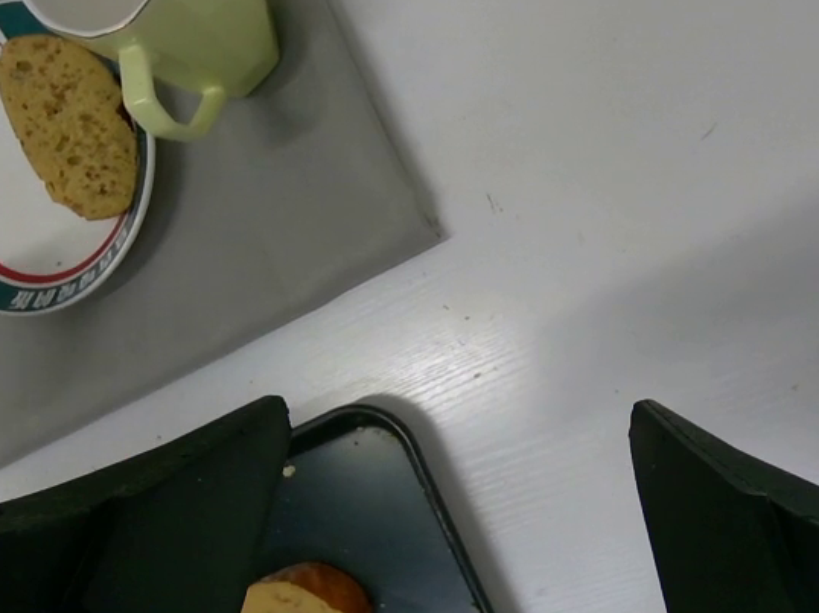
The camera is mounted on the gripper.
* **jaw tips to the plate @ (44, 257) forward along the gripper's axis:** 21.0 centimetres
* **the plate @ (44, 257) L/R of the fingertips:** Left
* **gripper tip distance to the bread slice @ (58, 90):** 35.7 centimetres
